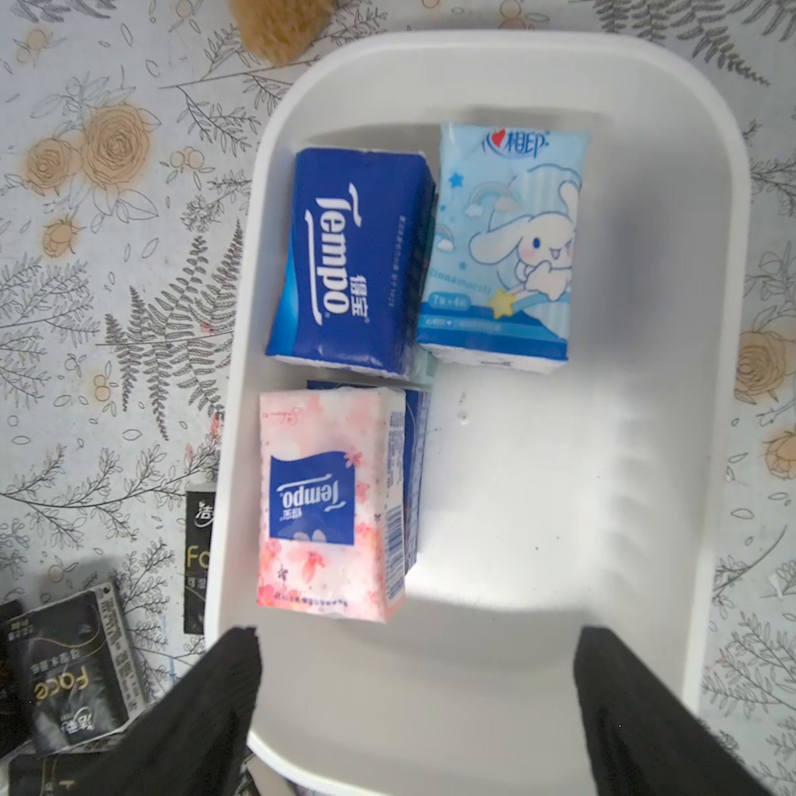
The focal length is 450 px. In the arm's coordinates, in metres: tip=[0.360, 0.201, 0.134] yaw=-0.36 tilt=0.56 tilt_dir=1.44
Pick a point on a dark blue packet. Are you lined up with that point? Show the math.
Dark blue packet: at (351, 261)
Going straight down, the gripper lands at: (454, 534)
Error right in the image ≈ -0.031 m
Error up in the image ≈ 0.099 m
Image right, in the arm's axes = (cos(yaw), sin(yaw)) = (cos(-0.36), sin(-0.36)) = (0.936, -0.352)
Image up, in the arm's axes = (-sin(yaw), cos(yaw)) = (0.352, 0.936)
Move = error right * image right + error up * image up = -0.031 * (0.936, -0.352) + 0.099 * (0.352, 0.936) = (0.006, 0.104) m
New position = tip + move = (0.360, 0.201) + (0.006, 0.104) = (0.366, 0.305) m
Distance to move = sqrt(0.006^2 + 0.104^2) = 0.104 m
Lined up (within 0.02 m)? 0.104 >= 0.02, so no
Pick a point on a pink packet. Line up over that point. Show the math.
Pink packet: at (327, 503)
Going straight down, the gripper lands at: (454, 534)
Error right in the image ≈ -0.039 m
Error up in the image ≈ 0.022 m
Image right, in the arm's axes = (cos(yaw), sin(yaw)) = (cos(-0.36), sin(-0.36)) = (0.936, -0.352)
Image up, in the arm's axes = (-sin(yaw), cos(yaw)) = (0.352, 0.936)
Move = error right * image right + error up * image up = -0.039 * (0.936, -0.352) + 0.022 * (0.352, 0.936) = (-0.029, 0.034) m
New position = tip + move = (0.360, 0.201) + (-0.029, 0.034) = (0.331, 0.235) m
Distance to move = sqrt((-0.029)^2 + 0.034^2) = 0.045 m
Lined up before the move (within 0.02 m)? 0.045 >= 0.02, so no
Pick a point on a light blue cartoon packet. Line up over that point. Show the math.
Light blue cartoon packet: at (507, 241)
Going straight down, the gripper lands at: (454, 534)
Error right in the image ≈ 0.022 m
Error up in the image ≈ 0.102 m
Image right, in the arm's axes = (cos(yaw), sin(yaw)) = (cos(-0.36), sin(-0.36)) = (0.936, -0.352)
Image up, in the arm's axes = (-sin(yaw), cos(yaw)) = (0.352, 0.936)
Move = error right * image right + error up * image up = 0.022 * (0.936, -0.352) + 0.102 * (0.352, 0.936) = (0.056, 0.088) m
New position = tip + move = (0.360, 0.201) + (0.056, 0.088) = (0.416, 0.289) m
Distance to move = sqrt(0.056^2 + 0.088^2) = 0.104 m
Lined up before the move (within 0.02 m)? 0.104 >= 0.02, so no
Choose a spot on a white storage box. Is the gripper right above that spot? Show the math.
White storage box: at (729, 276)
Going straight down, the gripper lands at: (454, 534)
Error right in the image ≈ 0.088 m
Error up in the image ≈ 0.089 m
Image right, in the arm's axes = (cos(yaw), sin(yaw)) = (cos(-0.36), sin(-0.36)) = (0.936, -0.352)
Image up, in the arm's axes = (-sin(yaw), cos(yaw)) = (0.352, 0.936)
Move = error right * image right + error up * image up = 0.088 * (0.936, -0.352) + 0.089 * (0.352, 0.936) = (0.114, 0.052) m
New position = tip + move = (0.360, 0.201) + (0.114, 0.052) = (0.474, 0.253) m
Distance to move = sqrt(0.114^2 + 0.052^2) = 0.125 m
Lined up (within 0.02 m)? 0.125 >= 0.02, so no
